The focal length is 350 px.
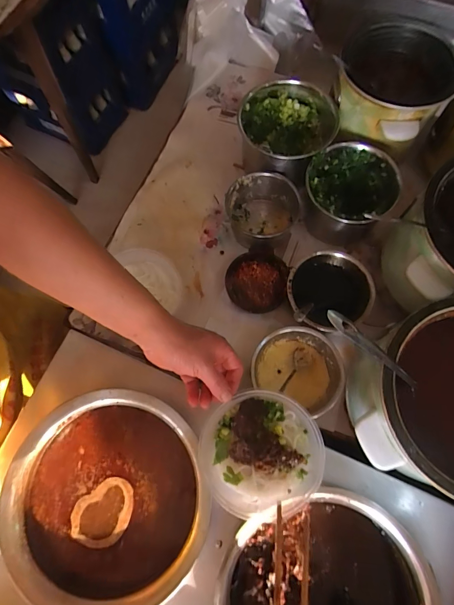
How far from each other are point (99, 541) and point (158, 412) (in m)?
0.182

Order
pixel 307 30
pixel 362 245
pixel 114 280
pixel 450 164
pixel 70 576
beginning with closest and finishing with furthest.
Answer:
pixel 114 280 → pixel 70 576 → pixel 450 164 → pixel 362 245 → pixel 307 30

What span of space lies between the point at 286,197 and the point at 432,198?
0.820ft

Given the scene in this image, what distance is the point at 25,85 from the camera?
1329mm

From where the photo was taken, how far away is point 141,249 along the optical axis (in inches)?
23.35

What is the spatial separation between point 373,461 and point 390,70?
2.212ft

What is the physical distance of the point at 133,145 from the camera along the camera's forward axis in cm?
157.2

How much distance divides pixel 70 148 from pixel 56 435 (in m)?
1.346

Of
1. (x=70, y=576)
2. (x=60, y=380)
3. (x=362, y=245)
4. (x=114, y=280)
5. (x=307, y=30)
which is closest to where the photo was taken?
(x=114, y=280)

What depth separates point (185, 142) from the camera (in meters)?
0.759

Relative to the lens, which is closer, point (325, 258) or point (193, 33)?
point (325, 258)

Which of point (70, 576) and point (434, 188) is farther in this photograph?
point (434, 188)

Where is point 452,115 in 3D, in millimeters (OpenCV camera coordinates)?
(394, -326, 610)

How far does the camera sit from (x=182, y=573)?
0.416m

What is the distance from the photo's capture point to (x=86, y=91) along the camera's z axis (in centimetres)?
143.0

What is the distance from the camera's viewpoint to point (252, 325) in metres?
0.610

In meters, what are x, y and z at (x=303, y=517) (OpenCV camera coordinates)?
(0.107, 0.300, 0.487)

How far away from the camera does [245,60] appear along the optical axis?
79.5 cm

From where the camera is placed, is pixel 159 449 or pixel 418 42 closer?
pixel 159 449

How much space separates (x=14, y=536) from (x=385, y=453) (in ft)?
1.532

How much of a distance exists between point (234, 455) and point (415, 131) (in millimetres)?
581

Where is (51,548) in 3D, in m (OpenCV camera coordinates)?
(-0.229, 0.321, 0.456)

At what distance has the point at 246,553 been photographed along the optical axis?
465 millimetres
